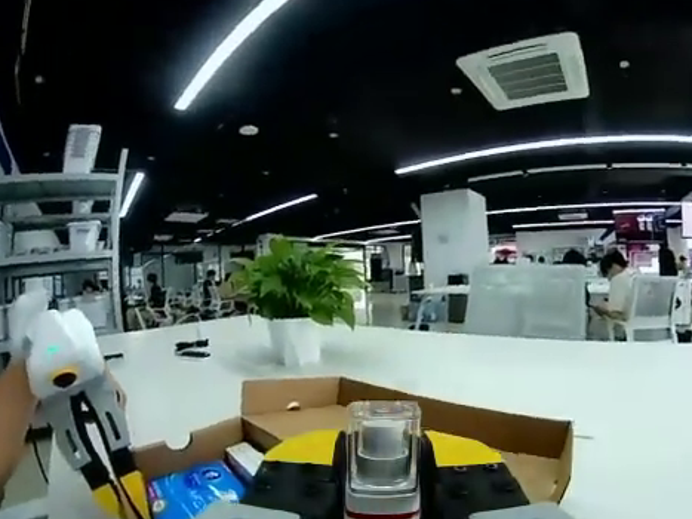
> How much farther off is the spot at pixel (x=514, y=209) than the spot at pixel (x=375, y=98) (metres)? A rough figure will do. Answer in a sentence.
It's 2.1 m farther away.
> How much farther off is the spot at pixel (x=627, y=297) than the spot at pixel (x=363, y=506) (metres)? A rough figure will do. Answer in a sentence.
It's 1.5 m farther away.
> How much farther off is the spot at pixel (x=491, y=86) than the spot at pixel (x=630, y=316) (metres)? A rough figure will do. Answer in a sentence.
It's 0.6 m farther away.
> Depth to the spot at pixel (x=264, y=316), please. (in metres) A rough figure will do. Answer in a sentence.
I'd say 0.8 m.
